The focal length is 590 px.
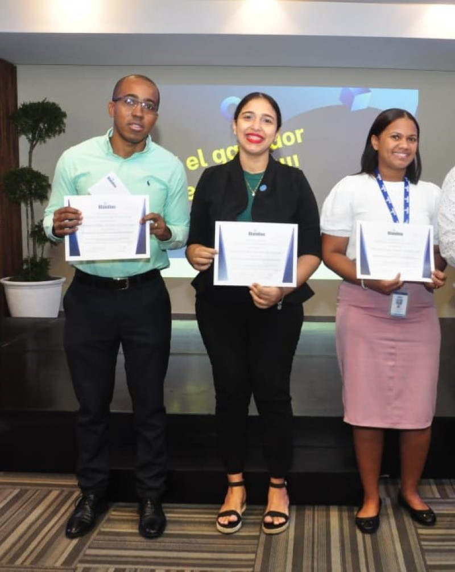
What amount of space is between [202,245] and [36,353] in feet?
7.27

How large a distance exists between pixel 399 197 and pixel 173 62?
4.07 meters

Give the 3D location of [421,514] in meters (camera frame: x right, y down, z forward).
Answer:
(0.73, 0.86, 2.23)

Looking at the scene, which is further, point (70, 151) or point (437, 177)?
point (437, 177)

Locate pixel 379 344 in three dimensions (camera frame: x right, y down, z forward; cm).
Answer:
(55, 21, 212)

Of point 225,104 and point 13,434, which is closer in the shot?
point 13,434

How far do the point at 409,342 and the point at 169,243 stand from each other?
93 cm

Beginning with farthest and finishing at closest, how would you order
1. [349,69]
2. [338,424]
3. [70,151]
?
[349,69]
[338,424]
[70,151]

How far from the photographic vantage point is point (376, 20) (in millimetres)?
4730

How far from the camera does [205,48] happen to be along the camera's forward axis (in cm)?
507

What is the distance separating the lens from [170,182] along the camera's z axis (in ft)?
6.86

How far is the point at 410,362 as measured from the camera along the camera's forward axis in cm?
212

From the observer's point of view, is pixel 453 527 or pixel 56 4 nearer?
pixel 453 527

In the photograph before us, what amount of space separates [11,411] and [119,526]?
2.65ft

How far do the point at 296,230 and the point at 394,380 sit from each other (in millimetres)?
683

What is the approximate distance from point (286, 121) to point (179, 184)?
3798 mm

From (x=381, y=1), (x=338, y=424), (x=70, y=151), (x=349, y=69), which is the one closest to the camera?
(x=70, y=151)

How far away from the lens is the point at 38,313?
18.0 feet

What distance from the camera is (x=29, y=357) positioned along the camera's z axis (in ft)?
12.3

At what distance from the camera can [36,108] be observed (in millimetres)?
5281

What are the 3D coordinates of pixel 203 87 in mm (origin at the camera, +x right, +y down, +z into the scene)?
(-231, -1901, 5633)

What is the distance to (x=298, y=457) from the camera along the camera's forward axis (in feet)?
8.25

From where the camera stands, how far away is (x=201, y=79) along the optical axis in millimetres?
5652
